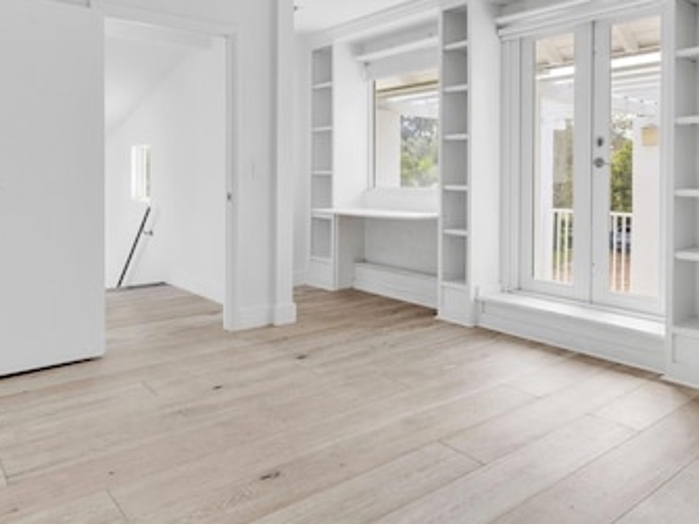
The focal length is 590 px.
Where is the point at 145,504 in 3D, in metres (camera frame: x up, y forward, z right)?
(-0.79, 2.15, -0.67)

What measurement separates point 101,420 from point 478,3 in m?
3.55

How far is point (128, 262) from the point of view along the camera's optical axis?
684 cm

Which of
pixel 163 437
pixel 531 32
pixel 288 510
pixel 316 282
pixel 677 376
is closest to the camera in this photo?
pixel 288 510

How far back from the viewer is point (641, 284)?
3.79m

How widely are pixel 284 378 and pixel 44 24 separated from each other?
2.36 metres

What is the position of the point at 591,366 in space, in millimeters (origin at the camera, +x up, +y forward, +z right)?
(-588, 3419, 1409)

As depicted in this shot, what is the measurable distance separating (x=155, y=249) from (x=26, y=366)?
120 inches

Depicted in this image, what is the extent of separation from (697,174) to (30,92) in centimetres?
375

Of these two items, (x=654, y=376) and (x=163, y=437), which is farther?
(x=654, y=376)

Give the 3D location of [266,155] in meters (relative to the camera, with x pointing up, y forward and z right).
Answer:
(0.80, 4.35, -0.60)

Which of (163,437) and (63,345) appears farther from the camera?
(63,345)

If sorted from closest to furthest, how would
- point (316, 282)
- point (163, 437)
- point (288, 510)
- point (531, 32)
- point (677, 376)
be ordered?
point (288, 510) < point (163, 437) < point (677, 376) < point (531, 32) < point (316, 282)

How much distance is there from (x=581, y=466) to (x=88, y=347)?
2.78 meters

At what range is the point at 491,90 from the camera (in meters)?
4.27

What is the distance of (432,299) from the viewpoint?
5.04 metres

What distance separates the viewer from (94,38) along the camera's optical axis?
11.2 feet

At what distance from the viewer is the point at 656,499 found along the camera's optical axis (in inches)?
81.0

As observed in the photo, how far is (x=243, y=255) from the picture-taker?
14.2ft

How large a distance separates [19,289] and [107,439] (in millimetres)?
1224

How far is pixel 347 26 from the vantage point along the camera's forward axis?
5.20 metres

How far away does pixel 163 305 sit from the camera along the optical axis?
5.10 metres

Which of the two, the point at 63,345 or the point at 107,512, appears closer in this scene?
the point at 107,512
